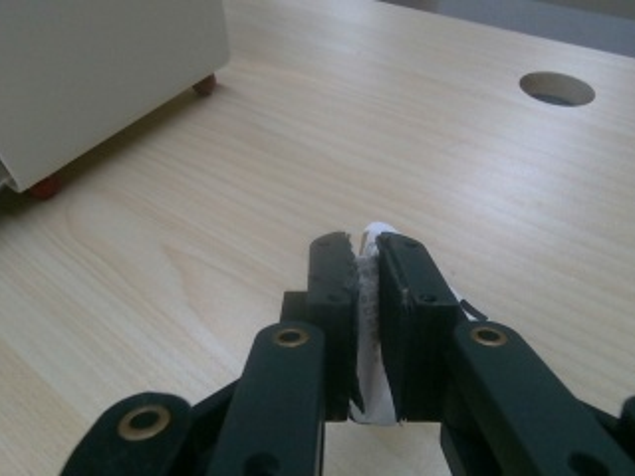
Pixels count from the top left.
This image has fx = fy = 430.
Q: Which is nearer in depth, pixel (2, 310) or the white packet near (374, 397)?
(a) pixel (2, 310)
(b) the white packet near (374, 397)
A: (b)
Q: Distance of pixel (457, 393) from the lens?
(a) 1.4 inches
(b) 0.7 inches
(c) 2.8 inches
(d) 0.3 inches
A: (c)
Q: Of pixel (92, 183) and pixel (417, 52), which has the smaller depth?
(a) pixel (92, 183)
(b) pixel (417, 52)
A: (a)
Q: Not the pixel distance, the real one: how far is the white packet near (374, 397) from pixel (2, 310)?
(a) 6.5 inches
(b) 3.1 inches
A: (a)
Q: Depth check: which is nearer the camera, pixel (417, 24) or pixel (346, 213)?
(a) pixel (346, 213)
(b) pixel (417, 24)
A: (a)
